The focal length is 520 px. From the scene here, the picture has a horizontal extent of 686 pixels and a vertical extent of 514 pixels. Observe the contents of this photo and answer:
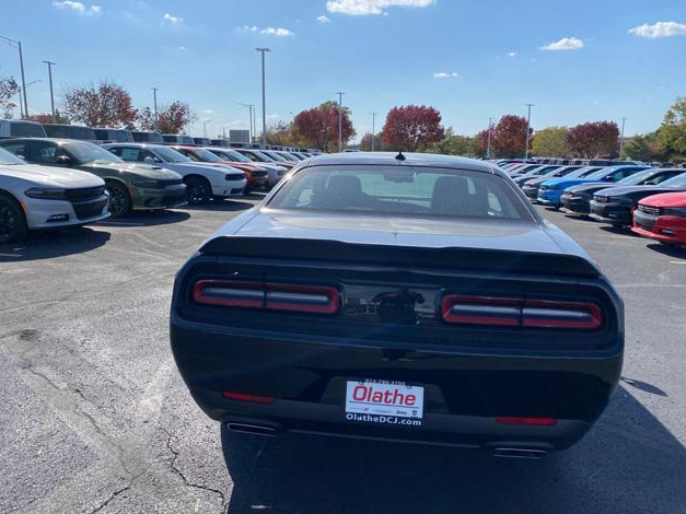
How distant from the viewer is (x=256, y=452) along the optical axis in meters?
2.90

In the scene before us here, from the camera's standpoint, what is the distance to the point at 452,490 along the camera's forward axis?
8.54 ft

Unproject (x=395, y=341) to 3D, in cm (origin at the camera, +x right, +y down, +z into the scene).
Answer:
(21, 34, 213)

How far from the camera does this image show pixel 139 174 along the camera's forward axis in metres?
11.0

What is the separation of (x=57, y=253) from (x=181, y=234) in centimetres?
231

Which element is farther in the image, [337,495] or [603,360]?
[337,495]

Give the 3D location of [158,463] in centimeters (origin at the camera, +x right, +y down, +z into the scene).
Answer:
(-96, 108, 274)

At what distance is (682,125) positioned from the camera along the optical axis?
4460 centimetres

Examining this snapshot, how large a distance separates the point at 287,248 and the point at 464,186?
161 cm

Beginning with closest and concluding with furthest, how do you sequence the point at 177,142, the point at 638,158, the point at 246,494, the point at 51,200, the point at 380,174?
the point at 246,494
the point at 380,174
the point at 51,200
the point at 177,142
the point at 638,158

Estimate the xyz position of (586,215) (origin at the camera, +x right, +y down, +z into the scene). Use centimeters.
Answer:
(718, -121, 1538)

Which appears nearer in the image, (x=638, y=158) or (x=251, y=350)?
(x=251, y=350)

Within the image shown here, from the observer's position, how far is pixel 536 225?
2990 millimetres

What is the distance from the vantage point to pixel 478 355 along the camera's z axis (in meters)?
2.10

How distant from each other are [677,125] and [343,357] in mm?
53220

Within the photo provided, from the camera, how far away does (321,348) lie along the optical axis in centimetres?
215

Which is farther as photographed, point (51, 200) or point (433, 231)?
point (51, 200)

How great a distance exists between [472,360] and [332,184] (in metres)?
1.72

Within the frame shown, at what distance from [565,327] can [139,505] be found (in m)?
2.05

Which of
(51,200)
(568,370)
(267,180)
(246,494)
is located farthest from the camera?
(267,180)

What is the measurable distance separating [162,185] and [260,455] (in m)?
9.41

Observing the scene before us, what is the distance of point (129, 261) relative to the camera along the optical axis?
7.20m

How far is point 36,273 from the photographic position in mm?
6379
